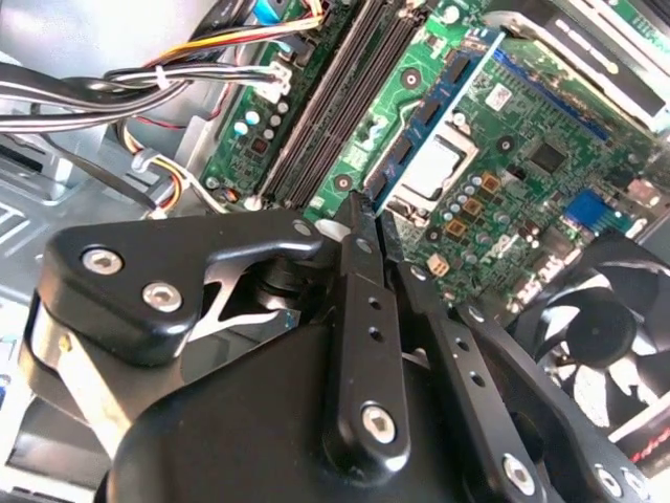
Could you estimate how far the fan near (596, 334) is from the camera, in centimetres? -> about 21.3 centimetres
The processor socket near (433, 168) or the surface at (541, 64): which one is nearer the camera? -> the surface at (541, 64)
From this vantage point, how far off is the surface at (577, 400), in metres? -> about 0.211 metres
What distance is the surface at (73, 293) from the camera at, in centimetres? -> about 6.9 centimetres
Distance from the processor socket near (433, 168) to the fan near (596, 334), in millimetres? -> about 130 millimetres
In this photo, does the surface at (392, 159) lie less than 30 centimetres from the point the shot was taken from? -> yes
